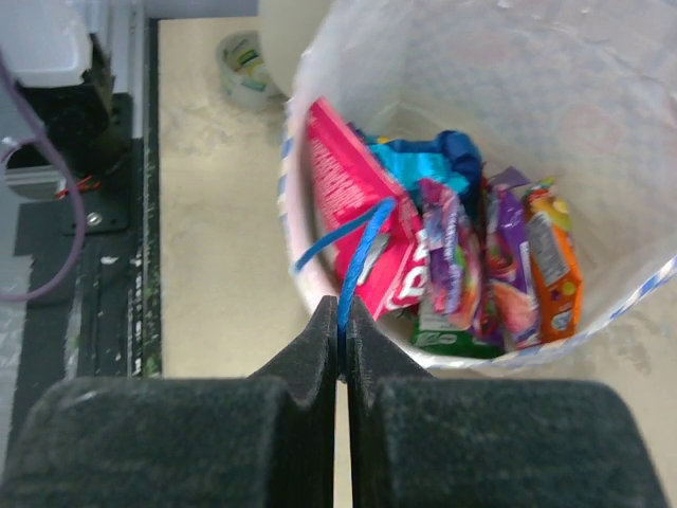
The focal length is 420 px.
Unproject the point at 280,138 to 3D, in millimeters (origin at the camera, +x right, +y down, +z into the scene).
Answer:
(-84, -158, 538)

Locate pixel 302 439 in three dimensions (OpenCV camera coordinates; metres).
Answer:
(-0.005, 0.022, 0.051)

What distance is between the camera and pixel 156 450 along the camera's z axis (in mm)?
31

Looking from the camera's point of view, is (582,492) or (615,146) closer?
(582,492)

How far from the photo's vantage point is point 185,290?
0.446 meters

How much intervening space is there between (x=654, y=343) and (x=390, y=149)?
384 mm

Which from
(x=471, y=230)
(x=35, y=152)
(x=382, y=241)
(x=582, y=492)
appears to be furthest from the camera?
(x=35, y=152)

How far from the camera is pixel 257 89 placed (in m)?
0.527

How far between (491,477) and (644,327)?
0.572 metres

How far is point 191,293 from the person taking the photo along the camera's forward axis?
445 millimetres

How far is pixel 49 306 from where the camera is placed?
0.418m

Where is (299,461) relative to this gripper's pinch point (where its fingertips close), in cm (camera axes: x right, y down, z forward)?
(-0.5, 1.0, -9.6)

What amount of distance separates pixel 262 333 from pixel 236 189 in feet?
0.591

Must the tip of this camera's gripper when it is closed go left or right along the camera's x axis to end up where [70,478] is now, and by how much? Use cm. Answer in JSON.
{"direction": "left", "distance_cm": 1.9}

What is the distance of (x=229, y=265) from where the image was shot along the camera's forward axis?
462 millimetres

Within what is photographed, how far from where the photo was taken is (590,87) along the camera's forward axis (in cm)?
31.5

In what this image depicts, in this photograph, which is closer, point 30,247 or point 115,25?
point 30,247

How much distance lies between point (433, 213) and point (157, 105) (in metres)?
0.402

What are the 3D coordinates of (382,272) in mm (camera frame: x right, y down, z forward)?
(27, 9, 304)

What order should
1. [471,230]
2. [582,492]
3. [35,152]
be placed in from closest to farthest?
[582,492], [471,230], [35,152]

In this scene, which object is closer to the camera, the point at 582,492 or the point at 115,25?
the point at 582,492

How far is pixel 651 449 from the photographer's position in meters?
0.427

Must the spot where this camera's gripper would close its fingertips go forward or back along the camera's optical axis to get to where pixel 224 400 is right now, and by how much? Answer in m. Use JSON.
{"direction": "back", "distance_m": 0.116}

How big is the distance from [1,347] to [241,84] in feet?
1.272

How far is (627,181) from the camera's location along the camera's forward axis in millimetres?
341

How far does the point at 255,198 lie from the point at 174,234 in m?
0.102

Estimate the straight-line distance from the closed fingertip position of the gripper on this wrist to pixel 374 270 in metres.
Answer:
0.159
